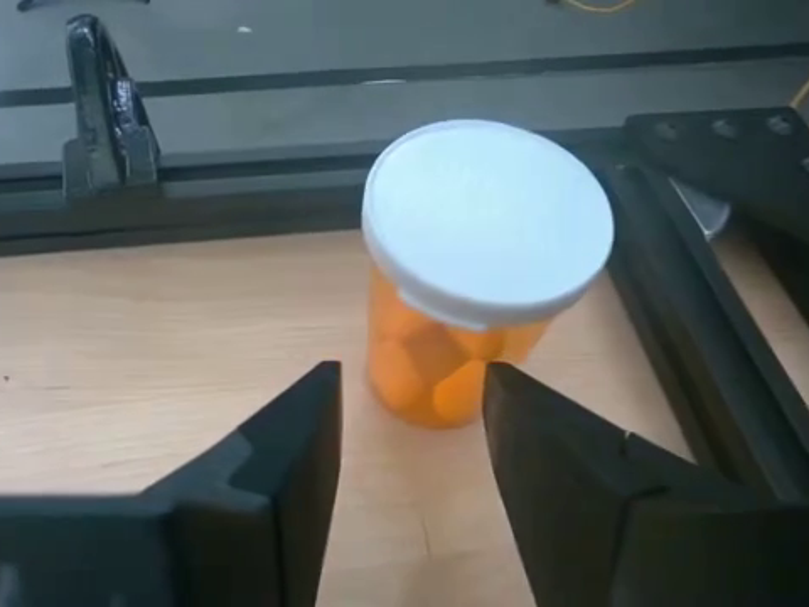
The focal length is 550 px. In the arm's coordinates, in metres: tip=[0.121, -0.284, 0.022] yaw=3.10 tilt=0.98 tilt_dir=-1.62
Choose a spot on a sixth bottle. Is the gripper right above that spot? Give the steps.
Sixth bottle: at (484, 272)
Where the gripper would land: (403, 461)
Offset right in the picture: about 0.010 m
Offset up in the picture: about 0.010 m
Picture right, in the arm's axes = (cos(yaw), sin(yaw)) = (cos(3.10), sin(3.10)) = (-0.999, 0.042)
Picture up, in the arm's axes = (-sin(yaw), cos(yaw)) = (-0.042, -0.999)
Move = offset right * picture right + offset up * picture up = 0.010 * (-0.999, 0.042) + 0.010 * (-0.042, -0.999) = (-0.010, -0.010) m
Goal = tip + move = (0.121, -0.284) + (-0.010, -0.010) = (0.111, -0.294) m
Length of the move = sqrt((-0.010)^2 + (-0.010)^2) = 0.014 m
Lined up (within 0.02 m)? 0.014 < 0.02, so yes
